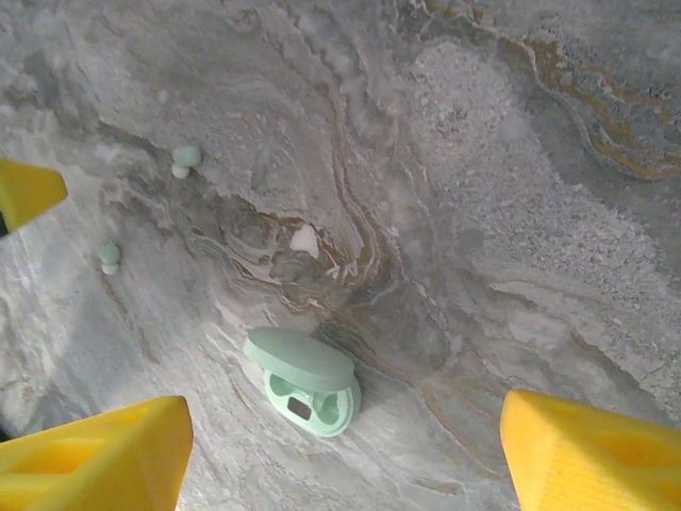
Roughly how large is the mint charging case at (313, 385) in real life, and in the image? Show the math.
Physical size: about 6.8 cm
Edges: (244, 347), (359, 410)
Size in pixels = sqrt((359 - 244)^2 + (410 - 347)^2) = 131 px
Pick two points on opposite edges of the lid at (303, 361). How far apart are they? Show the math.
Physical size: about 5.6 cm
Edges: (248, 335), (350, 383)
Size in pixels = sqrt((350 - 248)^2 + (383 - 335)^2) = 113 px
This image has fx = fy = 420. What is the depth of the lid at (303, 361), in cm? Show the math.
Depth = focal length * physical size / size in pixels = 420 * 5.6 / 113 = 20.8 cm
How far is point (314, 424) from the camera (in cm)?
22.2
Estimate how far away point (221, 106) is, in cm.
28.8
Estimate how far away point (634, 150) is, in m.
0.168
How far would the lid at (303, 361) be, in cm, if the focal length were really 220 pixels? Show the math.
Depth = focal length * physical size / size in pixels = 220 * 5.6 / 113 = 10.9 cm
